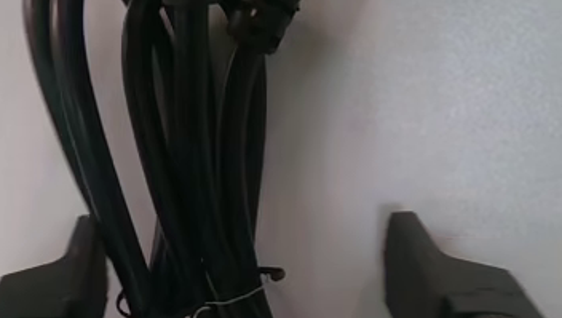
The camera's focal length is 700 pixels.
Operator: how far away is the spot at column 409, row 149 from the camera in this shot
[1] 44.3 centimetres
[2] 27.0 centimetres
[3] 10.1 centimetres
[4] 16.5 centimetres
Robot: 4
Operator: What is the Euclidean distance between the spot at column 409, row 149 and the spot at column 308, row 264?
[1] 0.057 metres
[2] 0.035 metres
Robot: 2
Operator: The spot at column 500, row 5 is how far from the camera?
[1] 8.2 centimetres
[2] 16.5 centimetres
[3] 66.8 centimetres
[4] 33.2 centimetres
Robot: 2
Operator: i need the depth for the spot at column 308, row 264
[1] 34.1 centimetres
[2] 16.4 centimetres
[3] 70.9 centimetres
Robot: 2
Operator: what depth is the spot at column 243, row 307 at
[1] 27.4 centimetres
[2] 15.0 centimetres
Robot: 2
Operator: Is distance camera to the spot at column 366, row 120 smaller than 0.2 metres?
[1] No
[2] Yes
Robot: 2
